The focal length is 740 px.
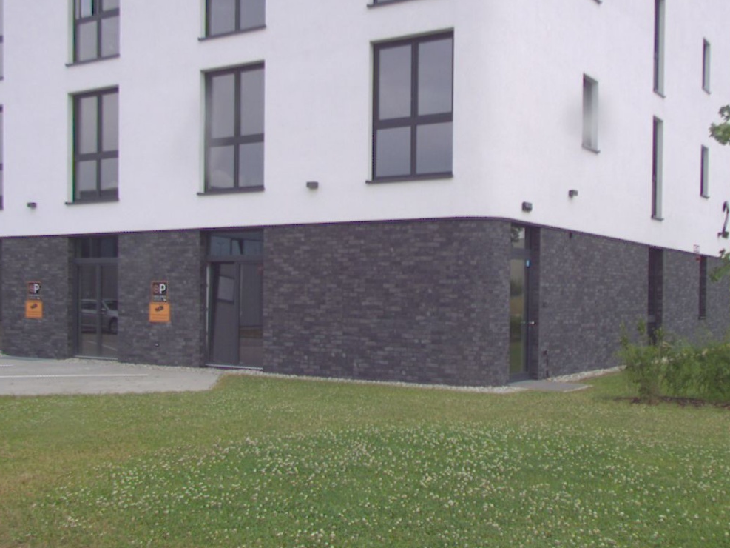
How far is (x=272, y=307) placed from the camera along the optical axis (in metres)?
14.7

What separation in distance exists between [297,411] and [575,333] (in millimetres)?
7314

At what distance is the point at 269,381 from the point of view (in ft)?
45.1

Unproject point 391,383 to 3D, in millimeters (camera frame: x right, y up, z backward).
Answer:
(498, -1942, -13312)

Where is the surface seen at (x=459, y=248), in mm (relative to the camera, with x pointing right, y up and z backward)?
(1659, 421, -12779)

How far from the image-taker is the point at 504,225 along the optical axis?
12798 mm

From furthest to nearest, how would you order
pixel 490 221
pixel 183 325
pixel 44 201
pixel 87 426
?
pixel 44 201 > pixel 183 325 > pixel 490 221 > pixel 87 426

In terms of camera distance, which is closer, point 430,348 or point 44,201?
point 430,348

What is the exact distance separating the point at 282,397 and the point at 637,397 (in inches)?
212

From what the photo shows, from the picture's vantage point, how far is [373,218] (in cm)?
1361

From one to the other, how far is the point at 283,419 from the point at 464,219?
5.23m

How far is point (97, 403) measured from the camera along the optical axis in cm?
1078

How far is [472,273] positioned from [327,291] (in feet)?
9.72

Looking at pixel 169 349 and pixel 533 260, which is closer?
pixel 533 260

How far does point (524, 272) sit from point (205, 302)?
264 inches

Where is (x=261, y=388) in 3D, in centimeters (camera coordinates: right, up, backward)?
(-176, -190, -1264)

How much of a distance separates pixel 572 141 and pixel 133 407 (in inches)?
387

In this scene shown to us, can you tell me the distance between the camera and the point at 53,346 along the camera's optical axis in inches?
706

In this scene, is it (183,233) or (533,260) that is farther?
(183,233)

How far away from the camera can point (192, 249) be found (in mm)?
15828

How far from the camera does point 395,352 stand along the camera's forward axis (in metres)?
13.4

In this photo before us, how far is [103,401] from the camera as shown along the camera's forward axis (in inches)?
434

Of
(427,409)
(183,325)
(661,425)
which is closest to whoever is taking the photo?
(661,425)
